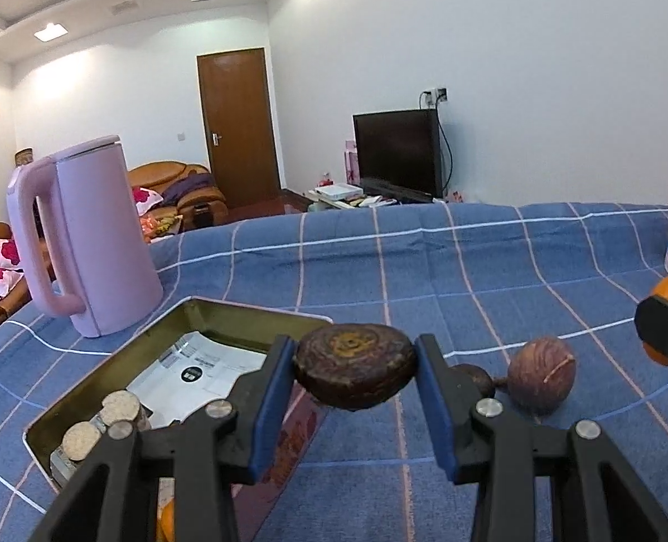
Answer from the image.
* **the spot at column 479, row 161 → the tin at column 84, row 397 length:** 1.63 meters.
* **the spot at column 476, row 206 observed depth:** 0.39 meters.
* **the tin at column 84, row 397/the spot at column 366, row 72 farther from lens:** The spot at column 366, row 72.
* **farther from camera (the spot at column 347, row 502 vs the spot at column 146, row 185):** The spot at column 146, row 185.
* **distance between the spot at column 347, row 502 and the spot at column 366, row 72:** 2.40 meters.
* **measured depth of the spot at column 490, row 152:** 1.36 meters.
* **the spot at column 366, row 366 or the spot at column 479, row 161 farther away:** The spot at column 479, row 161.
